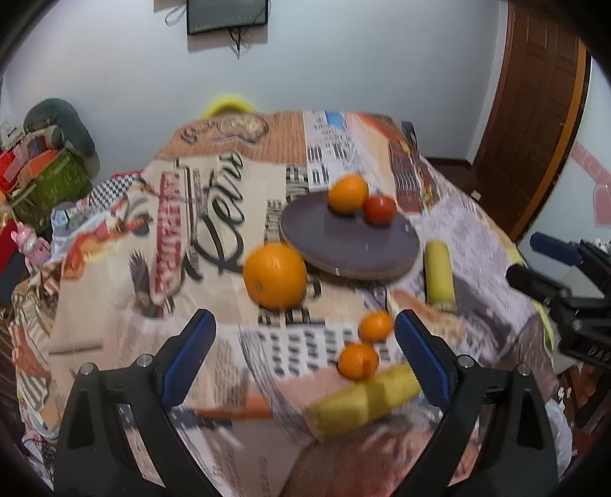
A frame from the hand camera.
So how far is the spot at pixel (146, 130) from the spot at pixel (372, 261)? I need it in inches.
around 55.1 inches
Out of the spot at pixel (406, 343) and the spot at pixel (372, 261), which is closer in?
the spot at pixel (406, 343)
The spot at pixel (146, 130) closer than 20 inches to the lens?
no
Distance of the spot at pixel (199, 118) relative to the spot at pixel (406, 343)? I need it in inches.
around 54.7 inches
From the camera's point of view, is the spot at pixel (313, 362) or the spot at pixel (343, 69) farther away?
the spot at pixel (343, 69)
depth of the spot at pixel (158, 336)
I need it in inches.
around 7.8 inches
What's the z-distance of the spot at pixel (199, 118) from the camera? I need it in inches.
around 42.2 inches
